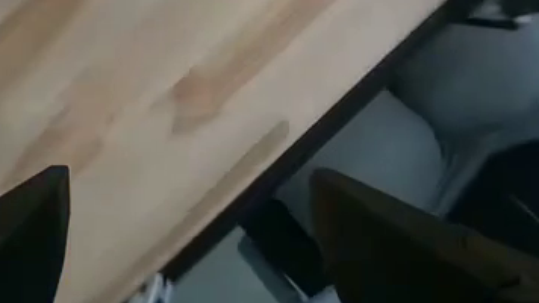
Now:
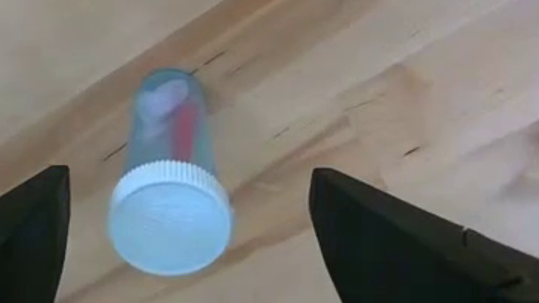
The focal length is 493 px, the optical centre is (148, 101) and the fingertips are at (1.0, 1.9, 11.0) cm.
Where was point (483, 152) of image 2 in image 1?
[152, 109]
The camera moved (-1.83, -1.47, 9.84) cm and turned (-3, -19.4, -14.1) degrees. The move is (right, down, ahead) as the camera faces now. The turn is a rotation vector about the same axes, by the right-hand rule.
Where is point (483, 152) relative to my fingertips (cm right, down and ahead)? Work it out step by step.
In image 1: (152, 109)
Lens distortion: small
With the camera's turn undone = (152, 109) rotated by (3, 19.4, 14.1) degrees = (325, 105)
Parallax in x = 325 - 483 = -158 px
Pixels from centre = 325 - 148 = 177 px
Depth = (focal length * move right - pixels from centre * move ahead) / parallax = (493 * (-1.83) - 177 * 9.84) / (-158) = (-902.19 - 1741.68) / (-158) = -2643.87 / (-158) = 16.7 cm
Right of the camera ≈ 11.5 cm
Down from the camera ≈ 1.7 cm
From the fingertips = (right, down, depth) - fingertips = (11.5, 1.7, 16.7) - (1.0, 1.9, 11.0) = (10.5, -0.2, 5.7) cm
If I closed now, would that point be between the fingertips? no
